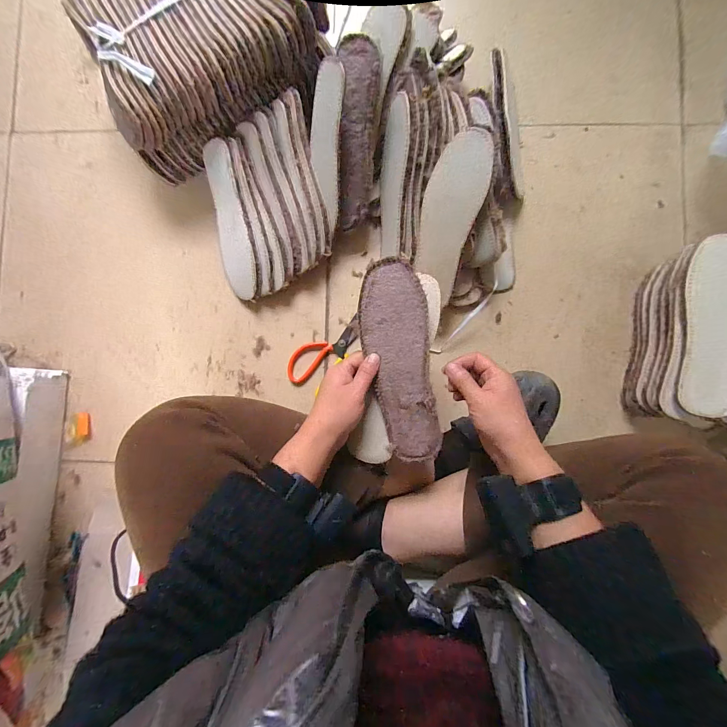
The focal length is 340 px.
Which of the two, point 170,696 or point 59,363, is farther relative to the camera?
point 59,363

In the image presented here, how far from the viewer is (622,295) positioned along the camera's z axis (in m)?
0.563

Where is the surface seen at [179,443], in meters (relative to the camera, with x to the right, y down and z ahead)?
(-0.209, 0.091, 0.380)

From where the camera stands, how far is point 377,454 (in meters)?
0.414

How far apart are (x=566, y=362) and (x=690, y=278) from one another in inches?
7.38

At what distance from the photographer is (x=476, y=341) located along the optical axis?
1.884 feet

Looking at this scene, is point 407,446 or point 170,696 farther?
point 407,446

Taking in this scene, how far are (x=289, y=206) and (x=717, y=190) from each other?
68.9 centimetres

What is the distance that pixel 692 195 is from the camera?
560 millimetres

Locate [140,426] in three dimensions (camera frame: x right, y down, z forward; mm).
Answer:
(-258, 73, 389)

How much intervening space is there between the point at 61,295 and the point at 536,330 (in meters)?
0.869

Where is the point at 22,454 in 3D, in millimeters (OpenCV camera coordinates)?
(-547, 145, 539)

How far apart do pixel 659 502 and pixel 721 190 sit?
0.543m

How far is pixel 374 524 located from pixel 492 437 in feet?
0.706

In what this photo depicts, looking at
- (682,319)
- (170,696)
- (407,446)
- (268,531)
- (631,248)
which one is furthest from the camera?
(631,248)

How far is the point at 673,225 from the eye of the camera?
56.4 cm

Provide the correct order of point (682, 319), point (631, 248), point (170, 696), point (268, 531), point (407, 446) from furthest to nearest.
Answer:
point (631, 248) → point (682, 319) → point (407, 446) → point (268, 531) → point (170, 696)

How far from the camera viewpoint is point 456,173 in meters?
0.477

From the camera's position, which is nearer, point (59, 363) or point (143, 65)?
point (143, 65)

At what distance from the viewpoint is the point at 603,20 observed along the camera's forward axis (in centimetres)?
59.8

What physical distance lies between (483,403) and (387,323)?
0.463 feet

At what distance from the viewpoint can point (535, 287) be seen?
22.69 inches

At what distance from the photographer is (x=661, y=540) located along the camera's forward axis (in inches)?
12.40
